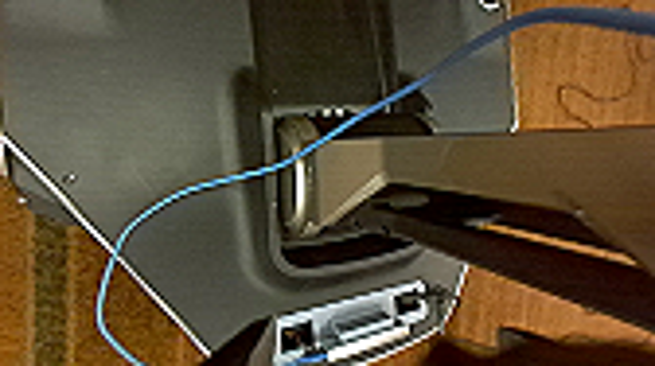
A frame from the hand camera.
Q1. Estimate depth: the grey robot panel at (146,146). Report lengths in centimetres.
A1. Approximately 33.6 centimetres

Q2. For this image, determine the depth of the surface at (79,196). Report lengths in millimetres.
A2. Approximately 316 millimetres

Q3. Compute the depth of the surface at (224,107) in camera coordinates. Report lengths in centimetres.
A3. Approximately 36.1 centimetres

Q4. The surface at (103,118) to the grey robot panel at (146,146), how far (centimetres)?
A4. Approximately 4.3 centimetres

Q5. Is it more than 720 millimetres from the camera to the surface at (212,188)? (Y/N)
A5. N

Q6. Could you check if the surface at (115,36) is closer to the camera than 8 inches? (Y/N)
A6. N

